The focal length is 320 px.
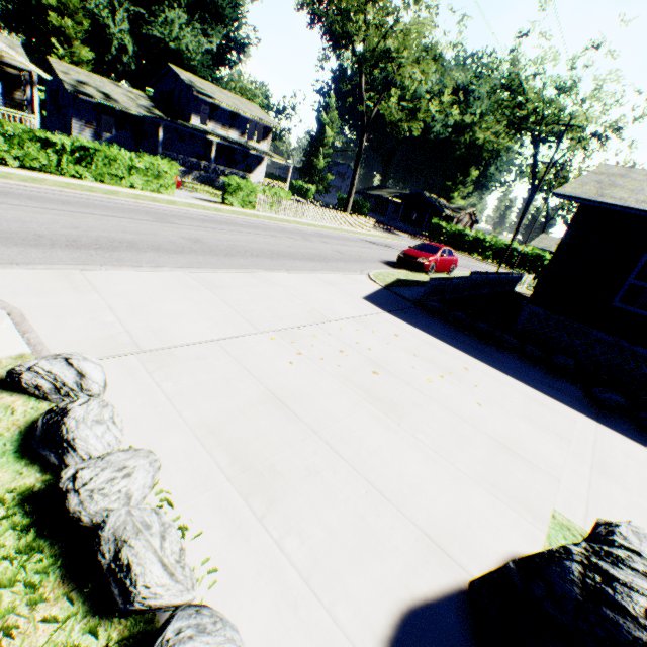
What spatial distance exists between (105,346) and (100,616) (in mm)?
3372

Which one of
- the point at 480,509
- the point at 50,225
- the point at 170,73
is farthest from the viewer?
the point at 170,73

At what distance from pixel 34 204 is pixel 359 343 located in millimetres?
11014

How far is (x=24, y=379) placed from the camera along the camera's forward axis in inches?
133

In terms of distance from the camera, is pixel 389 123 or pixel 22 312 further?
pixel 389 123

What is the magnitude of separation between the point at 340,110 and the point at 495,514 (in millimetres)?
88882

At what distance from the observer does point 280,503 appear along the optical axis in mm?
3094

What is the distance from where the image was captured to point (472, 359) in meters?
8.02

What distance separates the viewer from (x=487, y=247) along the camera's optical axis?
41.4 meters

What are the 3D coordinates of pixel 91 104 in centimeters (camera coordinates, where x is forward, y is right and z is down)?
(2766, -1983, -1871)

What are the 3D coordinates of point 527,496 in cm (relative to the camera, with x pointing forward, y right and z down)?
(409, 258, 219)

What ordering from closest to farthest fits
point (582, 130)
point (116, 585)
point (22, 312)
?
point (116, 585) < point (22, 312) < point (582, 130)

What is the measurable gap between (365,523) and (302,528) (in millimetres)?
640

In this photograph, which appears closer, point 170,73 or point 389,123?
point 389,123

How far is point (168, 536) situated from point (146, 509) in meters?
0.26

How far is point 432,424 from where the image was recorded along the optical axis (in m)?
4.99

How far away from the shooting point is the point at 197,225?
13695 millimetres

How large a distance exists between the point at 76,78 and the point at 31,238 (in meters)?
31.4

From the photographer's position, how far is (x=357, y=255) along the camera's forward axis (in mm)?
18031

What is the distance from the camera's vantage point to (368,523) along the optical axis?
3158 mm

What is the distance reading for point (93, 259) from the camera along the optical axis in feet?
23.8

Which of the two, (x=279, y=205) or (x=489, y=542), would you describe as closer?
(x=489, y=542)

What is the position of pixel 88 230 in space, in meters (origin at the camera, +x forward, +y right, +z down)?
(9.06, -6.58, -2.59)
